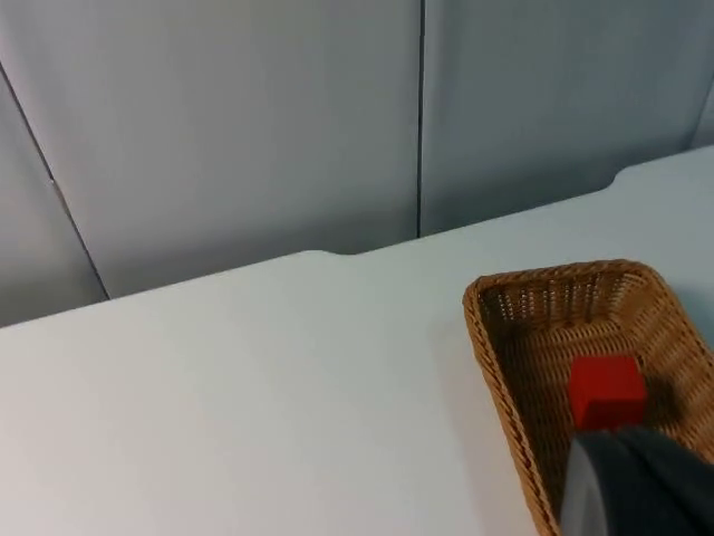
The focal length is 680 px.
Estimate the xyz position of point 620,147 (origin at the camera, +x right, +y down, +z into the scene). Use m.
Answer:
(0.343, -0.175, 0.912)

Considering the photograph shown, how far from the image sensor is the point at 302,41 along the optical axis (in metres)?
0.674

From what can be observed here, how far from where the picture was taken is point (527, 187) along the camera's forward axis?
0.905 meters

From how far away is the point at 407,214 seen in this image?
0.872m

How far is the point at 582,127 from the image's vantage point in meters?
0.867

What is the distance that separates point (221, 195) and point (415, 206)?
247mm

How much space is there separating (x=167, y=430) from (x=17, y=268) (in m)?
0.279

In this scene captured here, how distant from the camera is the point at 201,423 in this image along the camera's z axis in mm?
643

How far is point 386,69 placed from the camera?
2.371 feet

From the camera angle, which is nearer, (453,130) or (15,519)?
(15,519)

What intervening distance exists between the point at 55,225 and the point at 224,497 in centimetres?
35.4

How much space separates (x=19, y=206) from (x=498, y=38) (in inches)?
20.90

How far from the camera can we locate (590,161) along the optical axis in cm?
91.0

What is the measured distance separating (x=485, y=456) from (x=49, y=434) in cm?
40.2

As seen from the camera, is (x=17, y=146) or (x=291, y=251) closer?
(x=17, y=146)

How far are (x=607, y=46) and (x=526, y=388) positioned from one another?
41.9 cm

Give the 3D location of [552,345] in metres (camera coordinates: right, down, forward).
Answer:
(0.189, 0.064, 0.677)

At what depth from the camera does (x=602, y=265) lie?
67.7cm

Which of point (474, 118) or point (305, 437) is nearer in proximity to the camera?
point (305, 437)

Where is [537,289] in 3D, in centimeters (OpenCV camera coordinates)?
(17.2, 0.9, 67.2)

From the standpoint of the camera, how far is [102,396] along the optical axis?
671mm
